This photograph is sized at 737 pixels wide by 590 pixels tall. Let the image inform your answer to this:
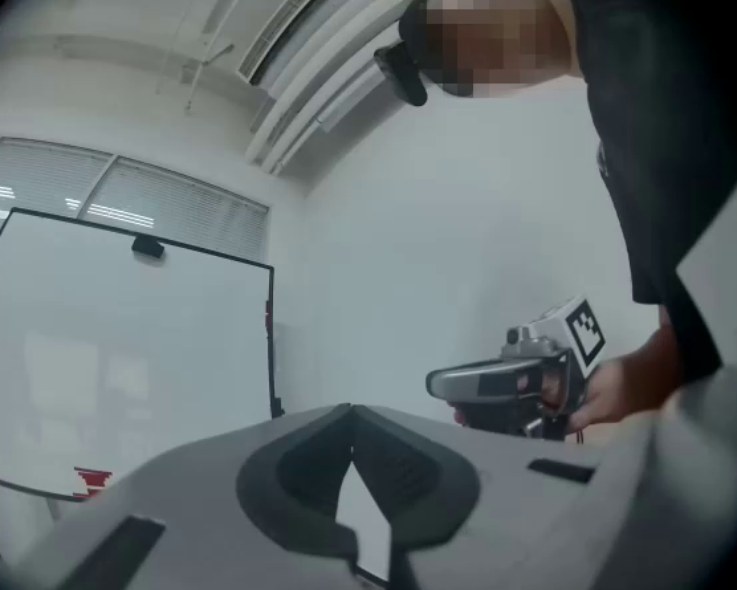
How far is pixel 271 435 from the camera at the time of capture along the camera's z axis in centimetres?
6.1

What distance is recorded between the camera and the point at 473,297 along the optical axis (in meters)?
0.66

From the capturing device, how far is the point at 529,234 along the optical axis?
572mm

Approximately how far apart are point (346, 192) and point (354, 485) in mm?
1586

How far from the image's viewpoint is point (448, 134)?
84.1cm

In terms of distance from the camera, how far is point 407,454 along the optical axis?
0.201 feet

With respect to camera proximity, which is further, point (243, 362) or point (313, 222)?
point (313, 222)

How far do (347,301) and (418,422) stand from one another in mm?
937

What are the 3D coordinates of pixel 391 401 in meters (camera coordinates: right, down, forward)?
(0.099, 0.427, 0.745)

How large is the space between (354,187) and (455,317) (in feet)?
3.23

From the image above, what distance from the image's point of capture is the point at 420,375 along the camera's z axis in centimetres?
70.4

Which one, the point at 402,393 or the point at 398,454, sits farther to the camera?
the point at 402,393

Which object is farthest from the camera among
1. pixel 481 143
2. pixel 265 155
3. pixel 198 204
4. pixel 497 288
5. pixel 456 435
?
pixel 265 155

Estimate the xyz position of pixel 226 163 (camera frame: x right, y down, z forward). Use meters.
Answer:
(-0.968, -0.938, 1.063)

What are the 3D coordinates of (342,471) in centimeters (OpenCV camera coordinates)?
(-1.2, 9.6, 8.5)

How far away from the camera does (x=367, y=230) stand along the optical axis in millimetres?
1030

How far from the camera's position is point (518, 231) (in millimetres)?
596

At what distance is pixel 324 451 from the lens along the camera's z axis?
7.1 cm

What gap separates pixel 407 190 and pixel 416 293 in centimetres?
52.7

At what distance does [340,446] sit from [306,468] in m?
0.03

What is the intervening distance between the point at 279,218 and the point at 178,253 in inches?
33.27

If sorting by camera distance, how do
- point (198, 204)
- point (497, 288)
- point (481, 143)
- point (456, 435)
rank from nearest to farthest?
point (456, 435)
point (497, 288)
point (481, 143)
point (198, 204)

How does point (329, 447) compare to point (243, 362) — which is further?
point (243, 362)
